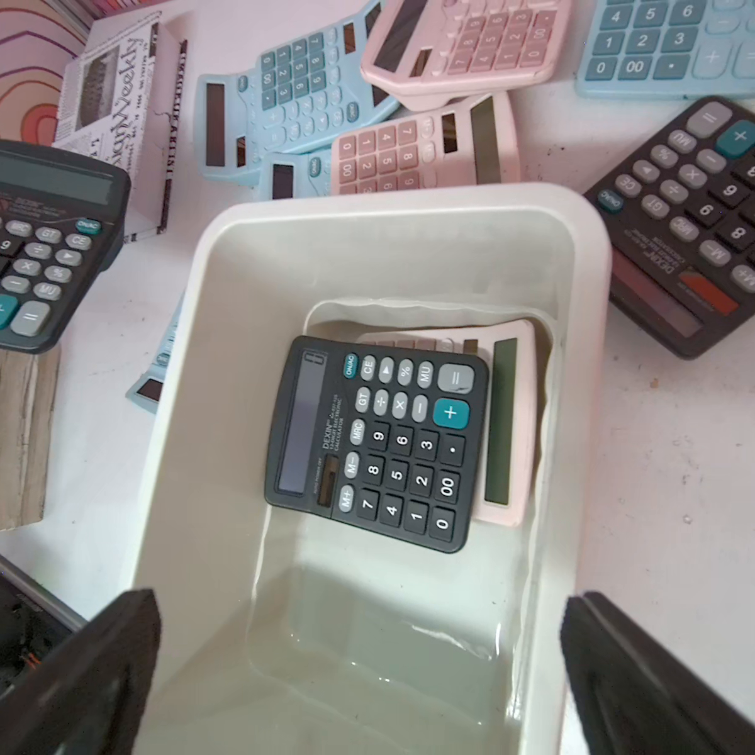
Question: What distance along the pointing axis separates the jaws from the pink calculator near (445, 51)?
Answer: 33.5 cm

Question: To center the gripper on the light blue calculator near (302, 98), go left or right?
Answer: Left

Question: am i left of the box near (345, 640)
Reply YES or NO.
Answer: NO

